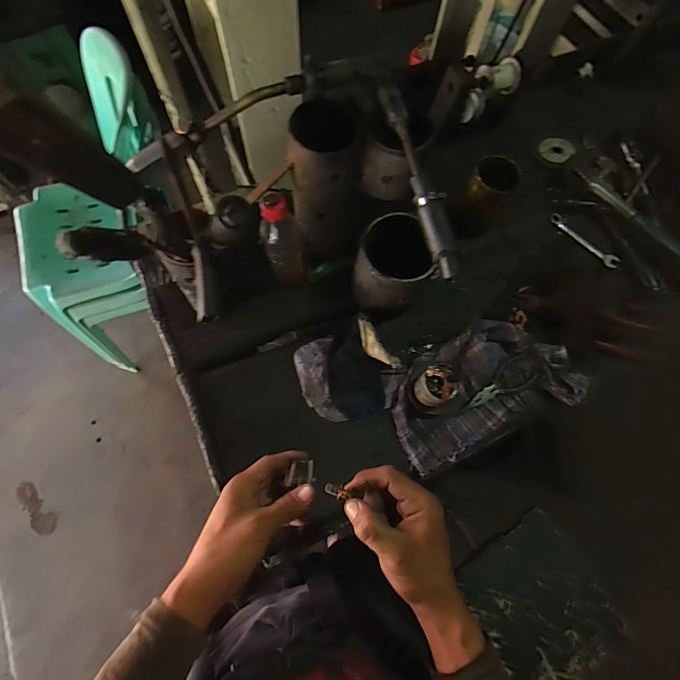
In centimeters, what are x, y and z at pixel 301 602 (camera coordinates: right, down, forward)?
(-4.3, 29.4, 41.6)

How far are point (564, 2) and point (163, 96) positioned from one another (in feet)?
3.129

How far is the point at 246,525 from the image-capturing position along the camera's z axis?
1.128 feet

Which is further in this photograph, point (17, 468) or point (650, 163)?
point (17, 468)

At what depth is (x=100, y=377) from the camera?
4.690ft

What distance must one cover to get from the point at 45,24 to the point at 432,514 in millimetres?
1974

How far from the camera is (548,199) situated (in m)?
0.715

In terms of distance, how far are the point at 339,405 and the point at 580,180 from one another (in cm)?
61.9

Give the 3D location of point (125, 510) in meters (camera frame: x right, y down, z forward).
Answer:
(-0.741, 0.589, 1.285)

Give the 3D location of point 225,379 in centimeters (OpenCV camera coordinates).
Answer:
(-17.8, 6.2, 57.6)

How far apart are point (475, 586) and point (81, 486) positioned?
4.292ft

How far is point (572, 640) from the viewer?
0.754m

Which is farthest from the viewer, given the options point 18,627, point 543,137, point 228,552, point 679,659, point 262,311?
point 679,659

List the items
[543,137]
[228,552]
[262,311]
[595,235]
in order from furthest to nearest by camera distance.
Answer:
1. [543,137]
2. [595,235]
3. [262,311]
4. [228,552]

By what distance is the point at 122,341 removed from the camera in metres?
1.449

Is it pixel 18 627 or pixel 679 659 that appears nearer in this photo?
pixel 18 627

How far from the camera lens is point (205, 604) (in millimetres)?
320

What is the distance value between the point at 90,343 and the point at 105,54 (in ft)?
2.583

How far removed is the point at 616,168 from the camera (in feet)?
2.427

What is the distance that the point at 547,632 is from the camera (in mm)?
758

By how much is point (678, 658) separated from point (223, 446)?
1.803 meters

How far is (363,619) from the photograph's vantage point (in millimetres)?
417
